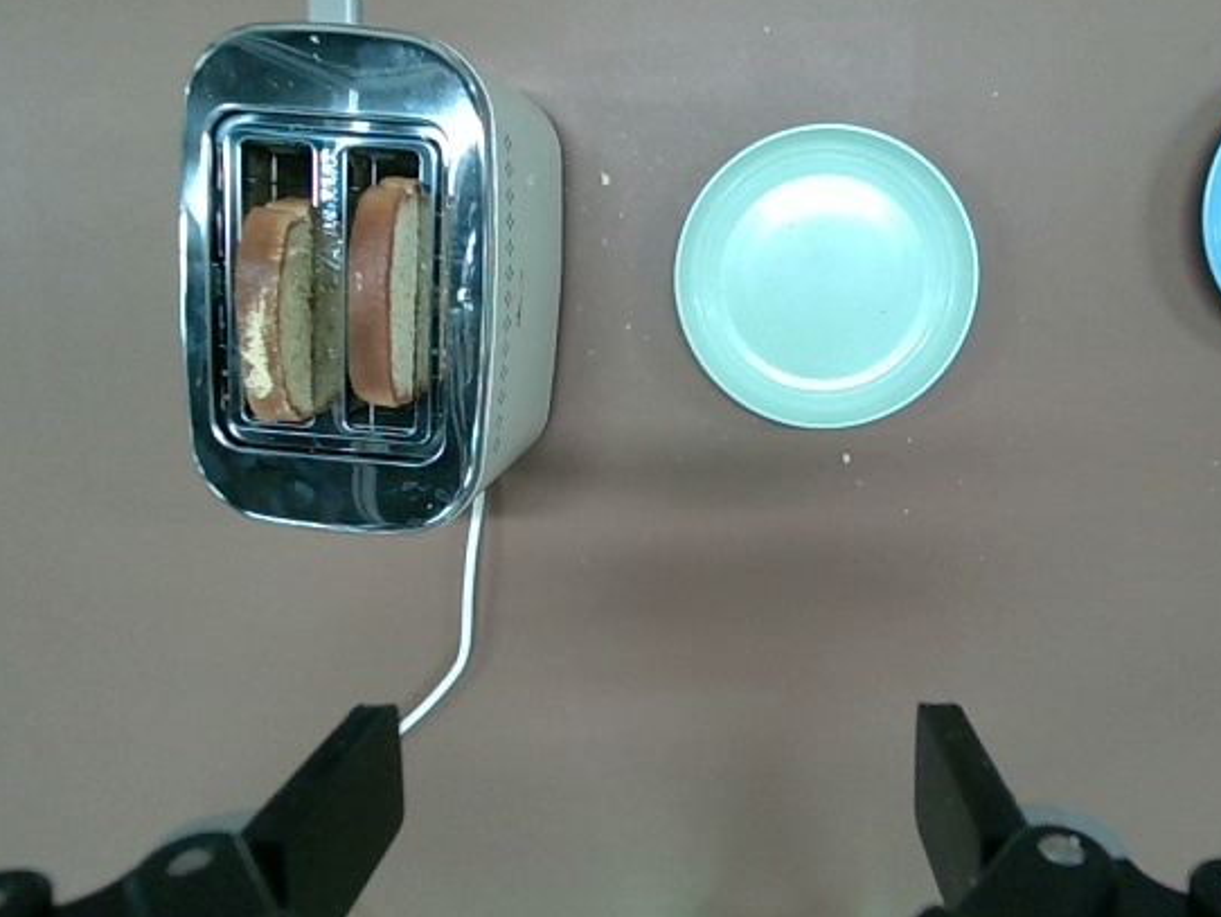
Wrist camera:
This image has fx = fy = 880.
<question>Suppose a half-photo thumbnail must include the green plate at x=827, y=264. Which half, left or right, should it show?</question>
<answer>Right</answer>
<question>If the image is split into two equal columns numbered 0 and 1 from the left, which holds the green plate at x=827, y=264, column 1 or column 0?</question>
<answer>Column 1</answer>
